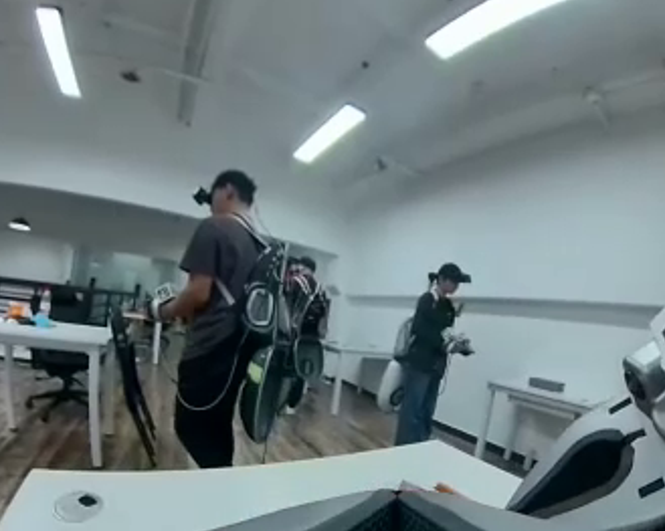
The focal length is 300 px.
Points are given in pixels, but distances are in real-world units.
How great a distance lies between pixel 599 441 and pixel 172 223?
5.547m

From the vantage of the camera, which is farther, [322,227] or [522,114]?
[322,227]

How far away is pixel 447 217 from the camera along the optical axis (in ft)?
10.900

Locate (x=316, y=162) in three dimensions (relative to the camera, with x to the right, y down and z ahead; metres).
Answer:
(-0.252, -1.499, 4.561)

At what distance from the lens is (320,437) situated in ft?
7.579

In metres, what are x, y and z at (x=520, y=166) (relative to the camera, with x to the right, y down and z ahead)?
(1.730, -1.035, 2.618)

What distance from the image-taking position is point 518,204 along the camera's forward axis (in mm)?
2567

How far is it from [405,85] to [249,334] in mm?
2783

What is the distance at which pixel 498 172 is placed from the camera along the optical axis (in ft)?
9.293

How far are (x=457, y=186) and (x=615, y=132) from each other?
1688 millimetres

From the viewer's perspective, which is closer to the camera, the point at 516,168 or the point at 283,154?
the point at 516,168

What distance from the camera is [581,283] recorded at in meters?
1.909

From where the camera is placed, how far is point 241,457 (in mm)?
1791

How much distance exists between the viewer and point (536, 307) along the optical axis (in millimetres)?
2228

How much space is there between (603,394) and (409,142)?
10.779 ft

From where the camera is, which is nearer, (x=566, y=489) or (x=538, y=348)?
(x=566, y=489)

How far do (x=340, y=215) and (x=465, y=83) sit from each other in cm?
290.0

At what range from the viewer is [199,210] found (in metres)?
4.158

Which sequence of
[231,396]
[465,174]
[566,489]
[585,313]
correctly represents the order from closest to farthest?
1. [566,489]
2. [231,396]
3. [585,313]
4. [465,174]

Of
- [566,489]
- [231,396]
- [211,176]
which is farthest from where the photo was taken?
[211,176]

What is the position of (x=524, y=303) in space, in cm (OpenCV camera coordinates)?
(166.4, 27.5, 233.0)

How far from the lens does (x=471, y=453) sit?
85.44 inches

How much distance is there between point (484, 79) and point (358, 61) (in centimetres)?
112.1
